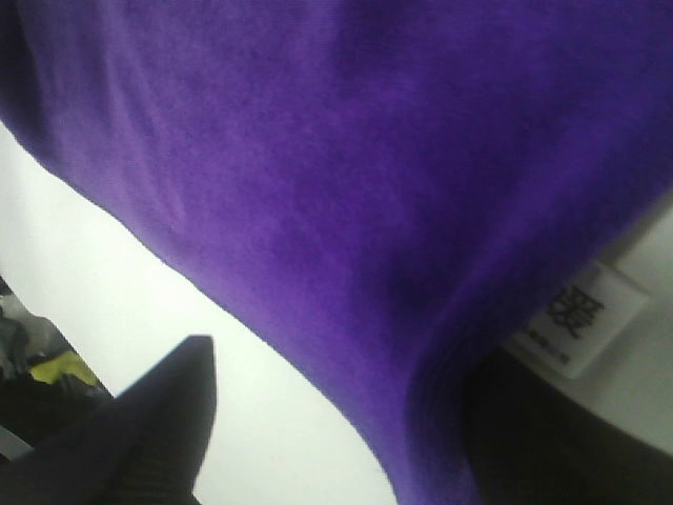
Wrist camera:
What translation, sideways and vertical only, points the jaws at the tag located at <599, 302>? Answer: 4.3 centimeters to the right, 3.0 centimeters up
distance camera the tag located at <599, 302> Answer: around 8.8 centimeters
